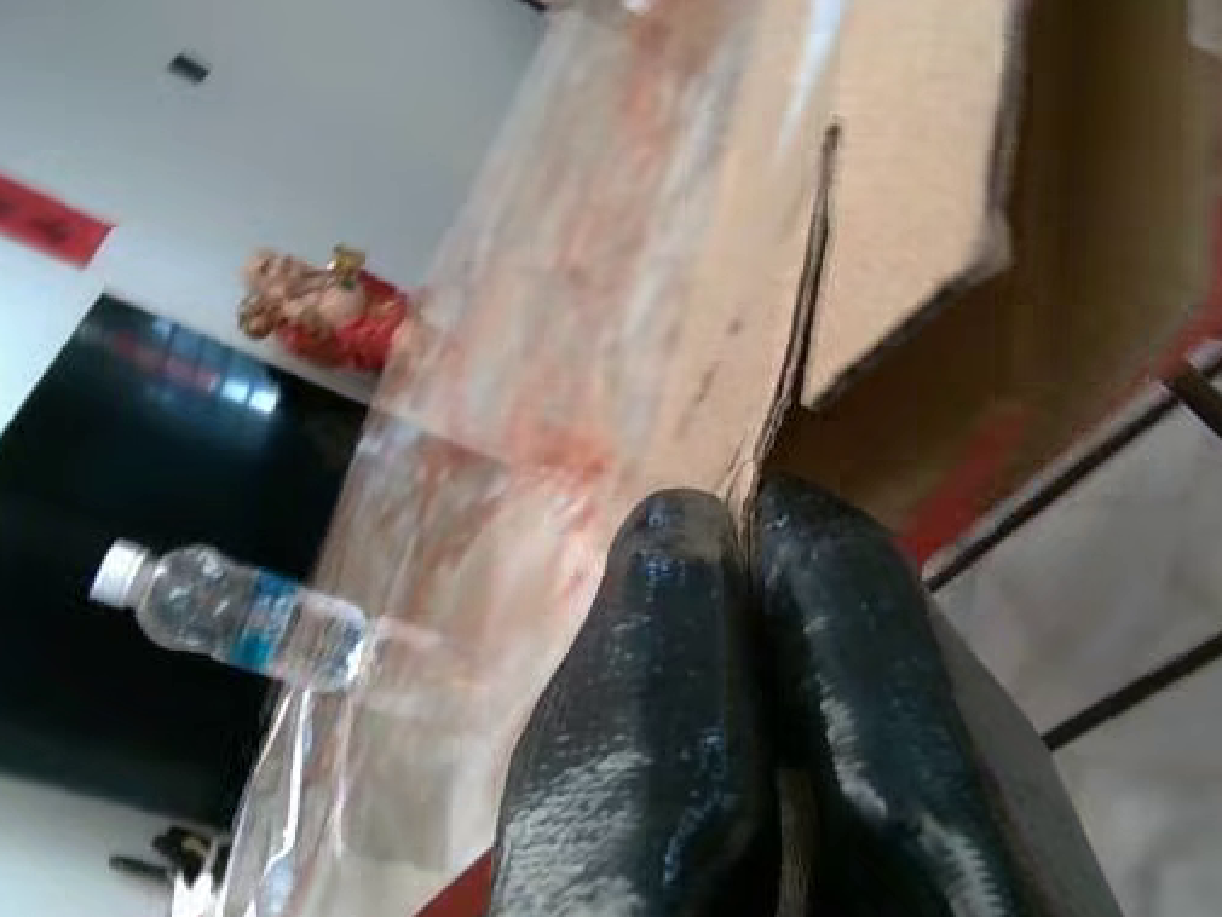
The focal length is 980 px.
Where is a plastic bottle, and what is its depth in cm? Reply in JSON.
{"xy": [197, 601], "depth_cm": 50.2}
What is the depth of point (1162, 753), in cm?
89.5
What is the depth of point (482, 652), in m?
0.311
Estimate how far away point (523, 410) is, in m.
0.411
